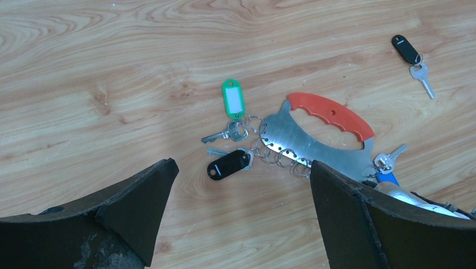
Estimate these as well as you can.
(1) If this image loads line by line from the bottom up, which of the black key near 233,162 or the green key near 230,87 appears on screen first?
Solution: the black key
(2) Scanning the photo bottom row first and moving up, which gets encountered earlier, the black key near 233,162 or the green key near 230,87?
Solution: the black key
